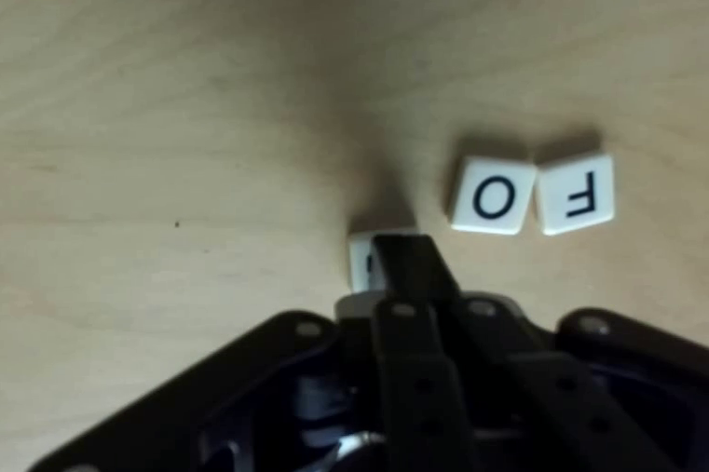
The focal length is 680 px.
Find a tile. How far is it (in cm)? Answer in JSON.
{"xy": [575, 189], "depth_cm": 16.9}
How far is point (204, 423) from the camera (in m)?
0.10
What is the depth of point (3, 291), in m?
0.17
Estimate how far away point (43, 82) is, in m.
0.15
